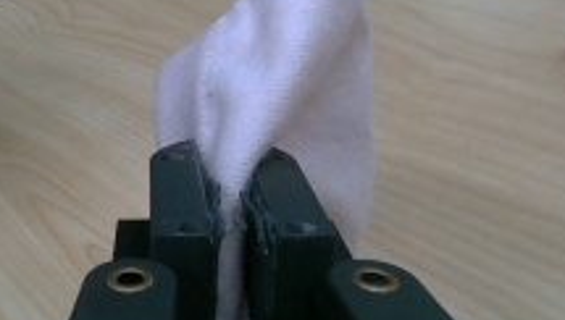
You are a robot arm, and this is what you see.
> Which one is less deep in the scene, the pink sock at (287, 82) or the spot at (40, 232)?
The pink sock at (287, 82) is closer to the camera.
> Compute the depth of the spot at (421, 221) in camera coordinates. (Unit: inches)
9.6 in.
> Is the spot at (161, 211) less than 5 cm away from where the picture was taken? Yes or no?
No
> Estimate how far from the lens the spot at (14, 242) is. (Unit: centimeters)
Roughly 25.3 cm.
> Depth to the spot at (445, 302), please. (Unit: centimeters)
21.9 cm from the camera.
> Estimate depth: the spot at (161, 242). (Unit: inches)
2.9 in.
